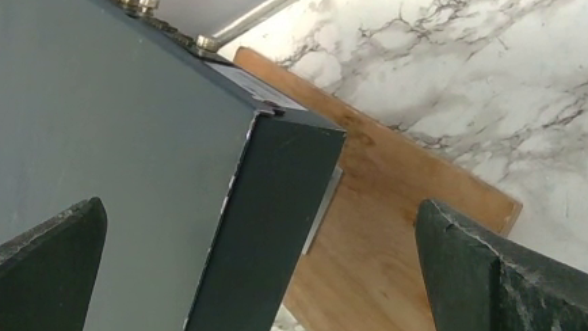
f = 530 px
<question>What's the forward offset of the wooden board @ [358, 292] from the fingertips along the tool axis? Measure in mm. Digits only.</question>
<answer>133</answer>
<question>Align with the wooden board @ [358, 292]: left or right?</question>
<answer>right</answer>
